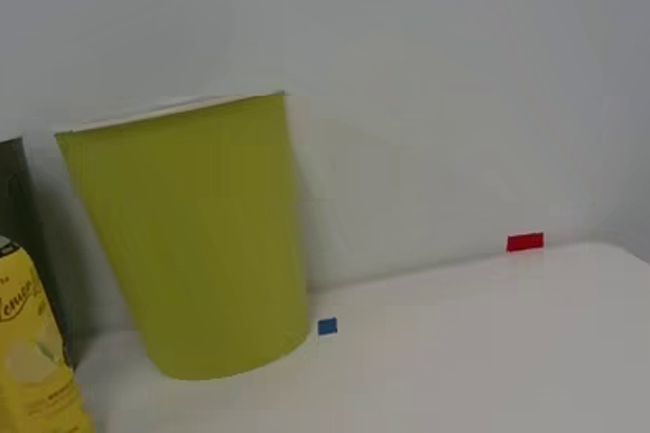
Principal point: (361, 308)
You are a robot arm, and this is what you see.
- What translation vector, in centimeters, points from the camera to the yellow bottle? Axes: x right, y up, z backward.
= (-22.8, -3.7, -42.7)
